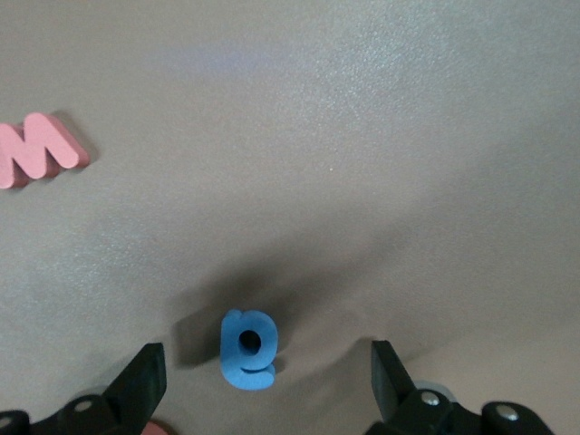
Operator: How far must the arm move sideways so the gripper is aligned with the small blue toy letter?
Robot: left: 0.008 metres
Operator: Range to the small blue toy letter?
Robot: 0.151 metres
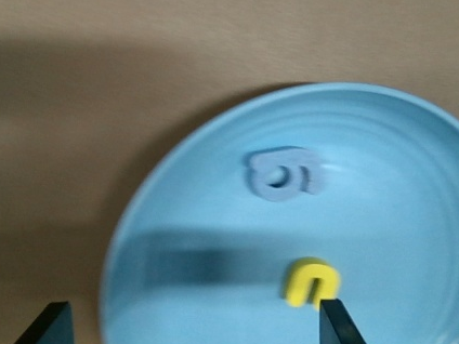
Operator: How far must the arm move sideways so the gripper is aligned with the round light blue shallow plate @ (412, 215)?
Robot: right: 0.106 metres
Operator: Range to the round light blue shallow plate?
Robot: 0.209 metres
